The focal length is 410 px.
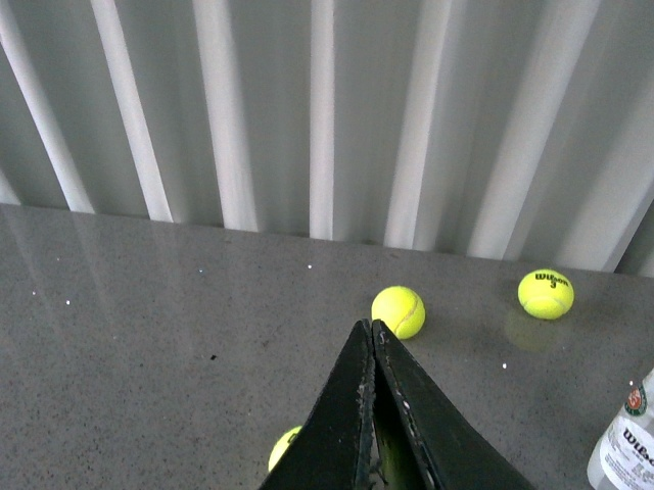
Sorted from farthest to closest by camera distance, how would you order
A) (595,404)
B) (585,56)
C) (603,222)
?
(603,222) → (585,56) → (595,404)

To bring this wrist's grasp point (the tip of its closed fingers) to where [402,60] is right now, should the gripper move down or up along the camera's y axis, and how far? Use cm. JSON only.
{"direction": "up", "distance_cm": 27.6}

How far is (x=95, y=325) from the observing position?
52.8 centimetres

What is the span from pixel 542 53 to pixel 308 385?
496mm

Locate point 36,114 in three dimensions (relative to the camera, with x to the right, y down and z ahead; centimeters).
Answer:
(-47.4, -22.3, 65.9)

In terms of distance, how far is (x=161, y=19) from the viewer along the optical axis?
1.855 ft

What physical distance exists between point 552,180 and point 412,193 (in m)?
0.21

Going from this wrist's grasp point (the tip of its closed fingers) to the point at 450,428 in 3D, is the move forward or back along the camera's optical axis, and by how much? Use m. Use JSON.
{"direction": "back", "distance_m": 0.036}

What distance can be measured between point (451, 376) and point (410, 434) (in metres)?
0.46

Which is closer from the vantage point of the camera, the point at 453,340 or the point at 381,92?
the point at 453,340

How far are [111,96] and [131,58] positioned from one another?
0.300 ft

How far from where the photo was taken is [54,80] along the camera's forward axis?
24.93 inches

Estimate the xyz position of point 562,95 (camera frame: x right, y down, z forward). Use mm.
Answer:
(304, -200, 520)

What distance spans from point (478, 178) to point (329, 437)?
627mm

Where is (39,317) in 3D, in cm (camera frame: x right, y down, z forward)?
(-38.1, 8.9, 53.6)

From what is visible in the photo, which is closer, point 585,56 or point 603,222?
point 585,56

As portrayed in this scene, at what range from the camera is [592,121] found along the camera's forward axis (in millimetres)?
555

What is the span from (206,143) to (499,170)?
46.0cm

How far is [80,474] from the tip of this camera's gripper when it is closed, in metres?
0.40

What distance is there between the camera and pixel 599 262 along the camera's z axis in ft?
2.17

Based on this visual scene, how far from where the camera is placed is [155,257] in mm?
658

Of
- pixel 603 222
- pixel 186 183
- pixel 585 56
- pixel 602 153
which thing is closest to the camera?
pixel 585 56

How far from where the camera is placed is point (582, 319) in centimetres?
57.6

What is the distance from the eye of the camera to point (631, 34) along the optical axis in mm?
488

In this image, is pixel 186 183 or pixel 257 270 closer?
pixel 257 270

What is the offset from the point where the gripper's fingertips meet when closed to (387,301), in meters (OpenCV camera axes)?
(0.067, 0.041, 0.405)

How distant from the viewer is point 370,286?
61.8 centimetres
